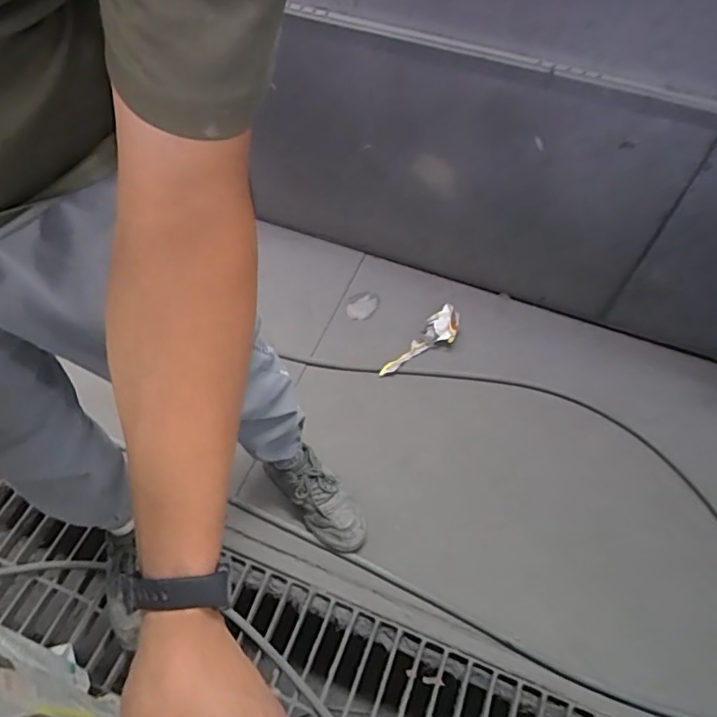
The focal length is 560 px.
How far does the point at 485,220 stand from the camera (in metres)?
1.171

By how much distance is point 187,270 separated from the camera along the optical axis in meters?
0.317

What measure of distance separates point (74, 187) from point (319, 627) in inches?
34.15

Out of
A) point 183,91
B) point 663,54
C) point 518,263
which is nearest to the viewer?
point 183,91

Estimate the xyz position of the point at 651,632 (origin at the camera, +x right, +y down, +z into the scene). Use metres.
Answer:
(0.620, 0.581, 1.181)

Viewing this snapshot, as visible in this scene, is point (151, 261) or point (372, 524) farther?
point (372, 524)

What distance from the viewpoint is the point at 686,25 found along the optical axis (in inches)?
26.56

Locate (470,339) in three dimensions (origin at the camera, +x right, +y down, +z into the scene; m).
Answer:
(0.254, -0.043, 1.262)

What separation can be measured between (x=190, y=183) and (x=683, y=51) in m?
0.684

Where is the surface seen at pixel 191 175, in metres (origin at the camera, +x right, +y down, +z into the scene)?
(-0.089, -0.097, 0.296)

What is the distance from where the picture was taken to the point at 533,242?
3.799 feet

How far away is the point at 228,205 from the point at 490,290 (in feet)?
3.568

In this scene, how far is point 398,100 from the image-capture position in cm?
101.5

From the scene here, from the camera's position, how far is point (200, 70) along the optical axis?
0.245 metres

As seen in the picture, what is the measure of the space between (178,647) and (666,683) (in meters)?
1.090

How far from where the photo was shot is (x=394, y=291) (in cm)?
132.2

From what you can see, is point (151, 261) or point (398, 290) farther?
point (398, 290)

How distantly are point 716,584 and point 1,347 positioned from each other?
4.564 ft

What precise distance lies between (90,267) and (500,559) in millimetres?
921

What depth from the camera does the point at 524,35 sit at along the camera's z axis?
0.845 m

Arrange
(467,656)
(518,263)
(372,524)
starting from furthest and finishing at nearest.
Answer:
1. (518,263)
2. (372,524)
3. (467,656)

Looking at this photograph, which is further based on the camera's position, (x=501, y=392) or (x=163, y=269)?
(x=501, y=392)

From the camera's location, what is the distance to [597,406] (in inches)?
50.49
